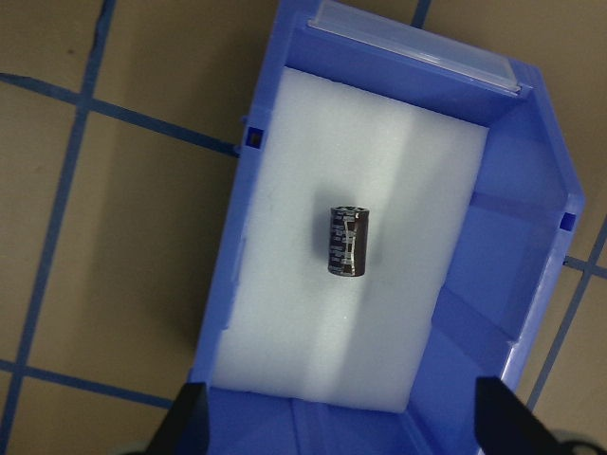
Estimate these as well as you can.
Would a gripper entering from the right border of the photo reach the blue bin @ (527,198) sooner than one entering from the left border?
yes
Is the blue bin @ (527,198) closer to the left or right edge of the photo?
right
